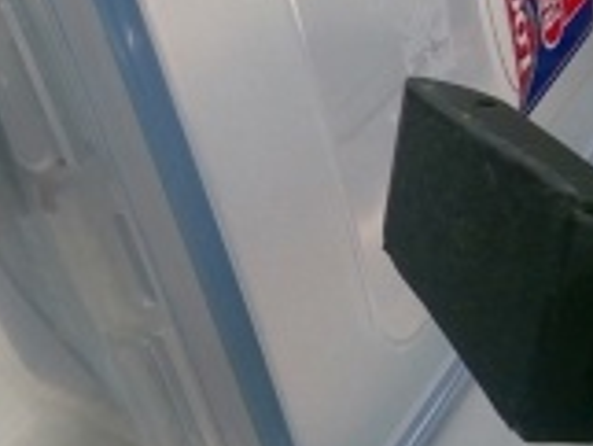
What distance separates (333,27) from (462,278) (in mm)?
65

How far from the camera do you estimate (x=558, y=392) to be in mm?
93

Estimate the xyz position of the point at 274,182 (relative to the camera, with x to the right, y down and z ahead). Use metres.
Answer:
(-0.004, -0.007, 0.135)

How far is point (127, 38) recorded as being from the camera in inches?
3.37

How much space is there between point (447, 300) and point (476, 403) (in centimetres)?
34.3

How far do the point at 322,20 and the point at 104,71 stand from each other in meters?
0.067

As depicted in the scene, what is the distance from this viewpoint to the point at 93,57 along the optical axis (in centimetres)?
8.6

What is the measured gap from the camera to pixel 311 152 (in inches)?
5.71

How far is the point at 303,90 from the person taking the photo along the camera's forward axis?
5.59 inches

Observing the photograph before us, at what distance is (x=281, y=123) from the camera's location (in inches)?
5.36

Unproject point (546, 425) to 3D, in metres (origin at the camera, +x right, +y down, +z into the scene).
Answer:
(0.026, 0.021, 0.095)

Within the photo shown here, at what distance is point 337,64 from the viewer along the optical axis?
152mm

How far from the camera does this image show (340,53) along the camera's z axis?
15.2cm

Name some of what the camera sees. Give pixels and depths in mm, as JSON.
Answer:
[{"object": "container", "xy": [270, 82], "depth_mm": 132}]

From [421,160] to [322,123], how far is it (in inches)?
1.72
